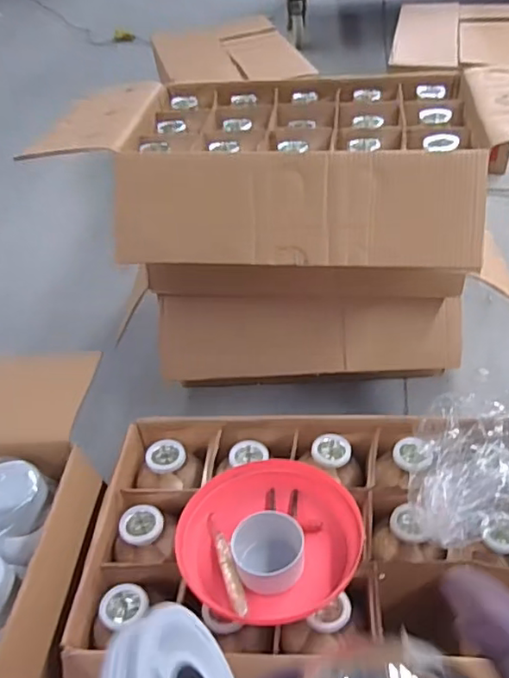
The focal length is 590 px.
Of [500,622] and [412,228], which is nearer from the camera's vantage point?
[500,622]

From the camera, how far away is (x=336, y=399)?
50.09 inches

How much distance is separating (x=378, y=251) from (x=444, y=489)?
39.7cm

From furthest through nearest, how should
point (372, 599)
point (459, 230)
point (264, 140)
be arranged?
point (264, 140), point (459, 230), point (372, 599)

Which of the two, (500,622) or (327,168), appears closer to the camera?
(500,622)

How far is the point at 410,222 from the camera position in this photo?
92.4cm

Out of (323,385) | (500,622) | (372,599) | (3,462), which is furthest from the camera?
(323,385)

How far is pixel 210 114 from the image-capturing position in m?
1.191

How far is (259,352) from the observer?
44.89 inches

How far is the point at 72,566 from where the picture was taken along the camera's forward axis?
724mm

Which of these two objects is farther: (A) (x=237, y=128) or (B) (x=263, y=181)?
(A) (x=237, y=128)

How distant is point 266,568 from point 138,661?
467 millimetres

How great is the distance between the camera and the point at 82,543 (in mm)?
762

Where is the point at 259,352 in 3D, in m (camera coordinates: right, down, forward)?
(0.015, 0.035, 1.140)

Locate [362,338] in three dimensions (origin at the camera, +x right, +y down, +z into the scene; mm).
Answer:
(211, 8, 1123)

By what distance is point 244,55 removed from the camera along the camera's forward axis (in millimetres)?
1983

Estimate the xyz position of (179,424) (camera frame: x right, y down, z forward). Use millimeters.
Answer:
(-118, 146, 949)

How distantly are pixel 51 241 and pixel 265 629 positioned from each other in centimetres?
147.0

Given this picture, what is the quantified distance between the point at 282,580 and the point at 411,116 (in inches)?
32.61

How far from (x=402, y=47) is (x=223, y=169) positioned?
1.243 m

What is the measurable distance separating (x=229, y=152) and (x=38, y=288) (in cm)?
88.7

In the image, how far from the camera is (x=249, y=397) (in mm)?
1297

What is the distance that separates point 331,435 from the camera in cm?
85.9
